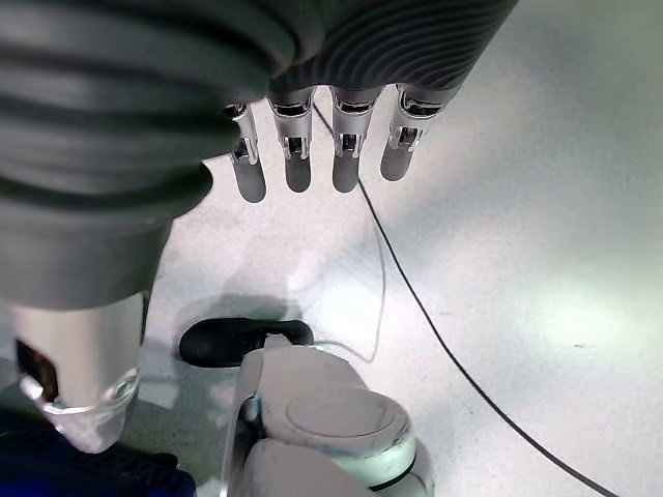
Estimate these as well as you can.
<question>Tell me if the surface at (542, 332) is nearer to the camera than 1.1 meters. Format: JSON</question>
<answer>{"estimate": true}</answer>
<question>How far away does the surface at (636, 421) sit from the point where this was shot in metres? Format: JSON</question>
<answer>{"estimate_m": 0.554}</answer>
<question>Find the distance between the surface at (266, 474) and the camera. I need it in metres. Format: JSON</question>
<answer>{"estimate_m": 0.138}</answer>
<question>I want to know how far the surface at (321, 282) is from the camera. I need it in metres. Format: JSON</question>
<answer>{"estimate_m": 0.538}</answer>
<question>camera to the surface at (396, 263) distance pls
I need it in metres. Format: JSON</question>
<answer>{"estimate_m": 0.544}</answer>
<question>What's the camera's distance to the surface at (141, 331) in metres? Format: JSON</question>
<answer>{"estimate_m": 0.070}</answer>
